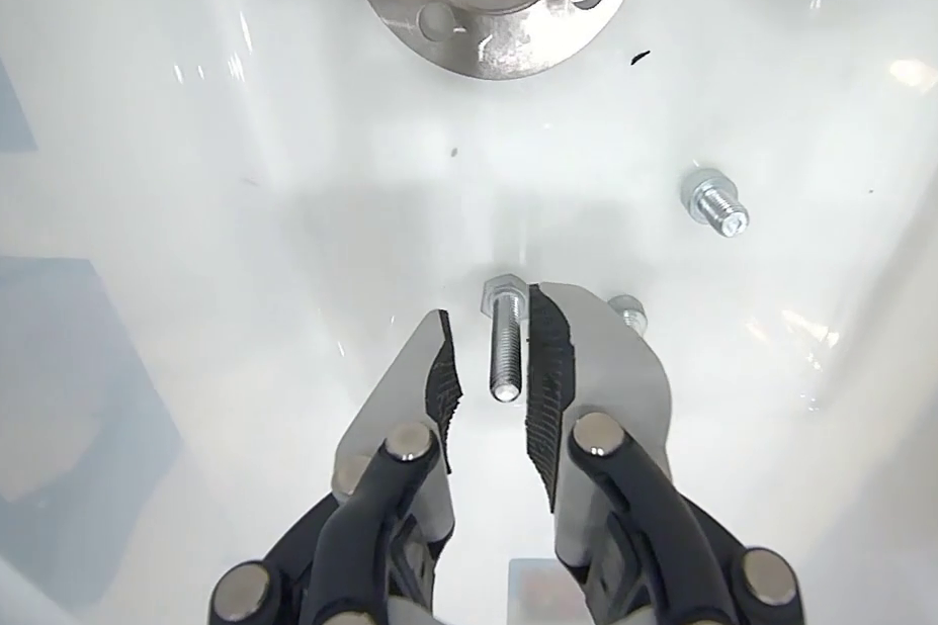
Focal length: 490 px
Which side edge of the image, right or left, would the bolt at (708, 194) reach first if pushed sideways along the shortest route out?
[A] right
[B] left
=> A
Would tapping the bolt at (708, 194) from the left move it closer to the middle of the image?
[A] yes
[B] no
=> B
